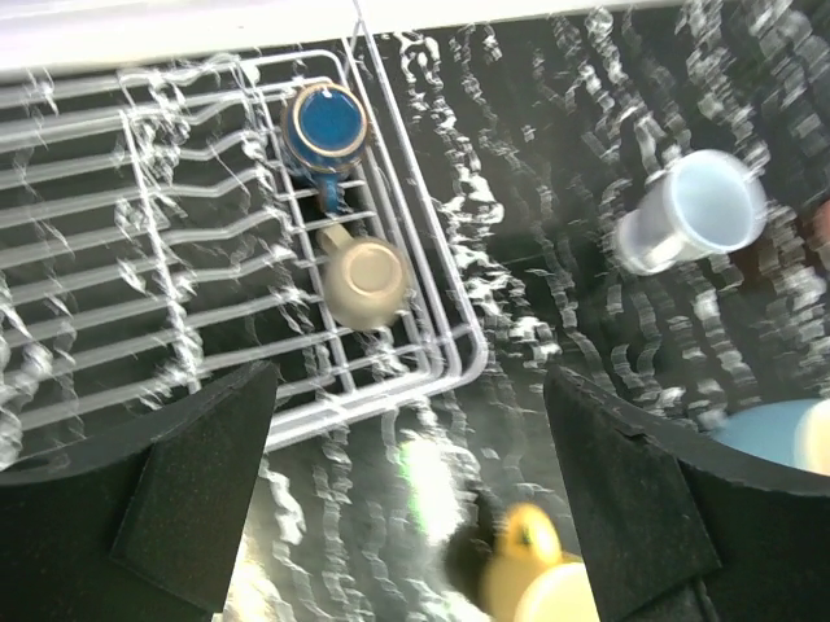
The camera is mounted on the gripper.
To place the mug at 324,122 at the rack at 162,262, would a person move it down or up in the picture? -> down
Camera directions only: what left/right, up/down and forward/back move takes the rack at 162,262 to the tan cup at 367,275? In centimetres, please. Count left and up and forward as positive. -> (-17.2, -1.5, -5.2)
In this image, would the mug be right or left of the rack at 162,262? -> right
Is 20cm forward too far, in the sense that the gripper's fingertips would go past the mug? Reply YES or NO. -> NO
